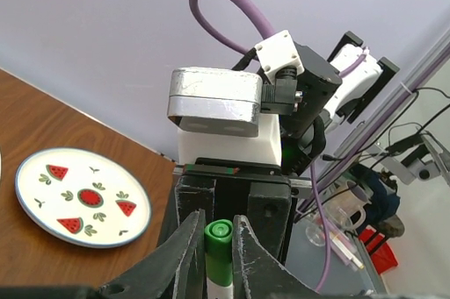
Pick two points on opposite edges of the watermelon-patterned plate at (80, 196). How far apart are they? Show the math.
Physical size ≈ 20.6 cm
Edge pixels: (15, 175), (150, 220)
Apparent size = sqrt((150 - 15)^2 + (220 - 175)^2) = 142 px
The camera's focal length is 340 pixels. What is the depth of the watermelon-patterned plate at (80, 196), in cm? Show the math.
Depth = focal length * physical size / apparent size = 340 * 20.6 / 142 = 49.3 cm
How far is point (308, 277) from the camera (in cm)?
73.6
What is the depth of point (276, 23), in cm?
69.5
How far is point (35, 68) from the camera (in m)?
0.74
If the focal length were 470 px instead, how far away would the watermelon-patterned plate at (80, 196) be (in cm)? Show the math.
Depth = focal length * physical size / apparent size = 470 * 20.6 / 142 = 68.2 cm
